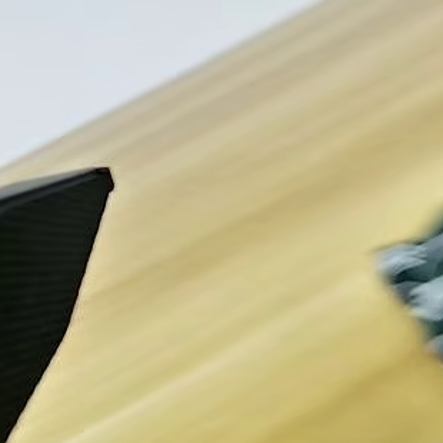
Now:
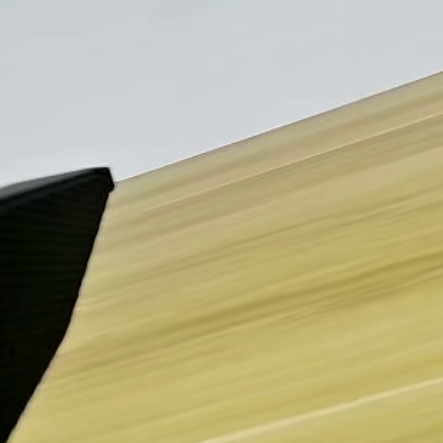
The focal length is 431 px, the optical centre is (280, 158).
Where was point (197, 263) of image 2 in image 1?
hidden
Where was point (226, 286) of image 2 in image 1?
hidden
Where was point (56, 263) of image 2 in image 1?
on the gripper
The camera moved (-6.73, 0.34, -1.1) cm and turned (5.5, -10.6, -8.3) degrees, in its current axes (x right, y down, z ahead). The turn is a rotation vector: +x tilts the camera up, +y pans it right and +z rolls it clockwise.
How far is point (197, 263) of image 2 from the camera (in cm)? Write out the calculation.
In image 1: hidden, so can't triangulate
Depth ≈ 42.7 cm
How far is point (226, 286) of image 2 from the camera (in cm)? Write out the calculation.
In image 1: hidden, so can't triangulate
Depth ≈ 37.4 cm
